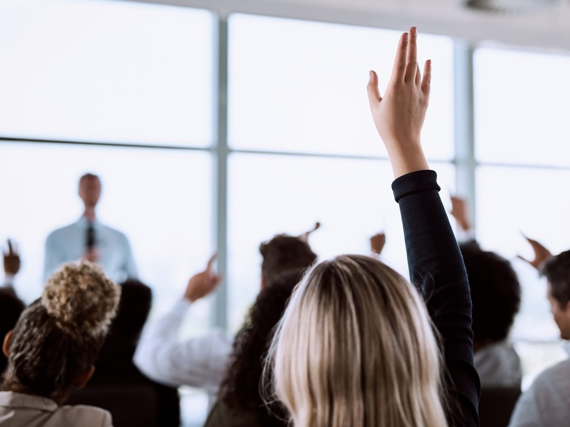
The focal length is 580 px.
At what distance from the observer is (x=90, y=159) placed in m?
4.13

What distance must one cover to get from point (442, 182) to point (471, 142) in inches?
16.0

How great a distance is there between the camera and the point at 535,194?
5094 millimetres

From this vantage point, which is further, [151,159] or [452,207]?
[151,159]

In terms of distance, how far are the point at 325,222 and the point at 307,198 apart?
239 millimetres

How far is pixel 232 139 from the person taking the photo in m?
4.41

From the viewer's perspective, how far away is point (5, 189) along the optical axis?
13.0 ft

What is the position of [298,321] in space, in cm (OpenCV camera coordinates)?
(2, 13, 68)

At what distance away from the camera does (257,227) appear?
14.6ft

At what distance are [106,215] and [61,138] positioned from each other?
2.00 feet

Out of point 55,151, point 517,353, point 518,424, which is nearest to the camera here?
point 518,424

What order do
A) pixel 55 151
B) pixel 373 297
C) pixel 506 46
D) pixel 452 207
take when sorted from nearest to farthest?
pixel 373 297 → pixel 452 207 → pixel 55 151 → pixel 506 46

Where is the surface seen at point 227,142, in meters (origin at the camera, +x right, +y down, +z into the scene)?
(-0.43, -0.53, 4.38)

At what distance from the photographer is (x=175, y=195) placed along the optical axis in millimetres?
4289

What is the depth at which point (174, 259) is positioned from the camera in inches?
168

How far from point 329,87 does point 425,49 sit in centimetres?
98

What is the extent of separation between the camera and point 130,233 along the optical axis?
419 cm

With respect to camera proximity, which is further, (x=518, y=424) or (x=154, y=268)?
(x=154, y=268)

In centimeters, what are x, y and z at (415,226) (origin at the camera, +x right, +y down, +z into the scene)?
(19, 2, 83)

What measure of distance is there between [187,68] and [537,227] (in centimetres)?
329

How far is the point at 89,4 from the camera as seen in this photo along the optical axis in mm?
4141

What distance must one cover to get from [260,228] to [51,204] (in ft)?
4.95

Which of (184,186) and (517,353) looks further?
(184,186)
